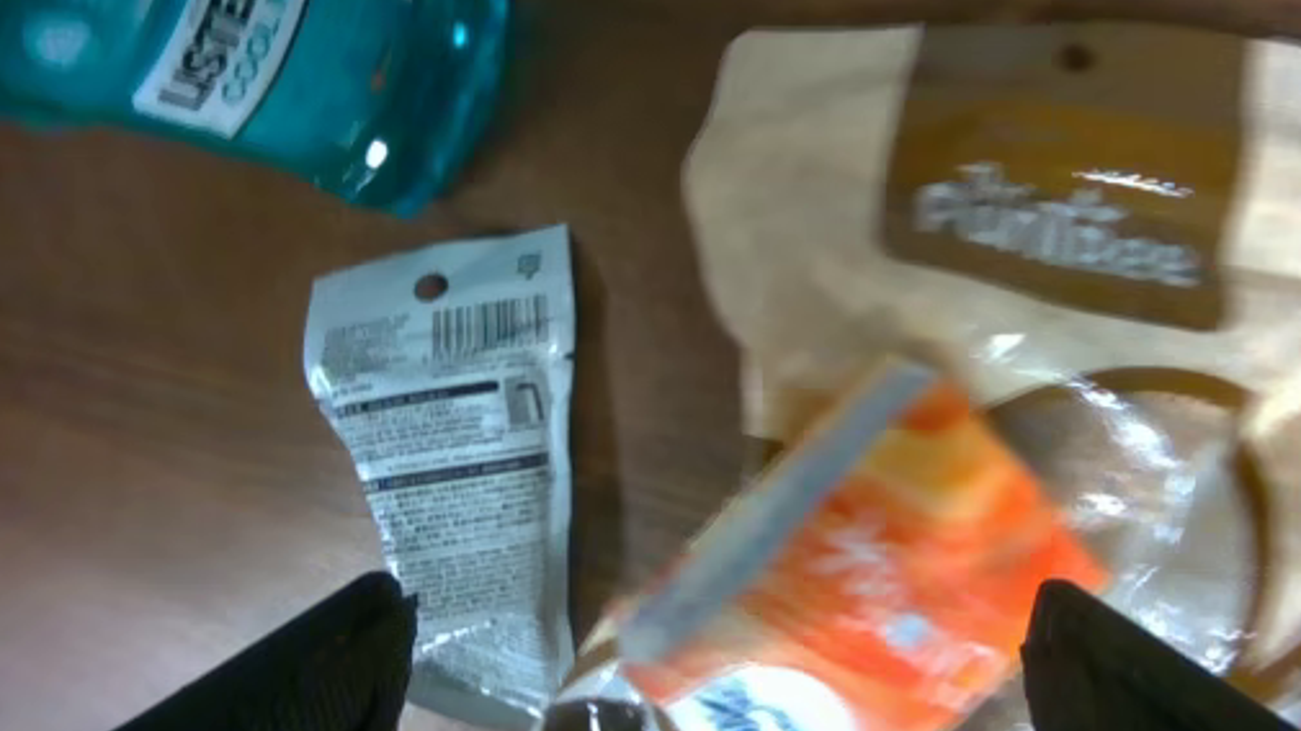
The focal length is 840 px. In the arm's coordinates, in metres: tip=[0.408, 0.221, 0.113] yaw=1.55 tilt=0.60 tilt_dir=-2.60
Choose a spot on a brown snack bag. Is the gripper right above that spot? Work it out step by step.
Brown snack bag: at (1109, 212)
Going straight down, the gripper lands at: (807, 546)
Gap right in the picture ≈ 0.050 m
Gap up in the picture ≈ 0.060 m
Picture right, in the arm's axes = (cos(yaw), sin(yaw)) = (cos(1.55), sin(1.55)) = (0.021, 1.000)
Picture up, in the arm's axes = (-sin(yaw), cos(yaw)) = (-1.000, 0.021)
Move = gap right · picture right + gap up · picture up = 0.050 · (0.021, 1.000) + 0.060 · (-1.000, 0.021) = (-0.059, 0.051) m
Goal = tip + move = (0.408, 0.221) + (-0.059, 0.051) = (0.349, 0.272) m
Distance to move = √((-0.059)² + 0.051²) = 0.078 m
Lined up (within 0.02 m)? 0.078 ≥ 0.02, so no
